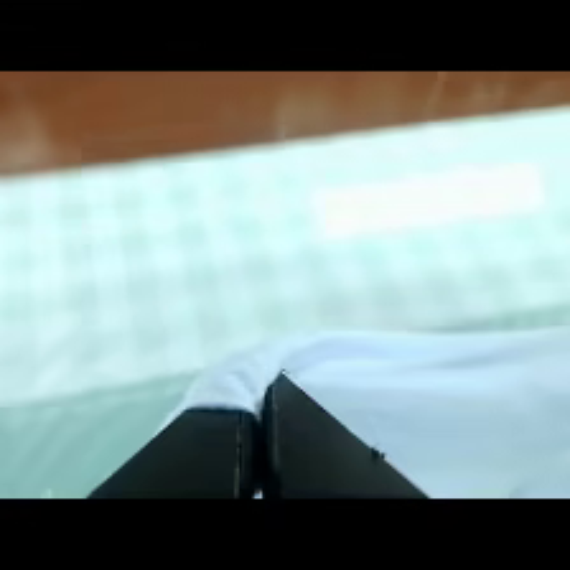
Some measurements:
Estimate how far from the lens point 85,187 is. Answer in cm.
40.7 centimeters

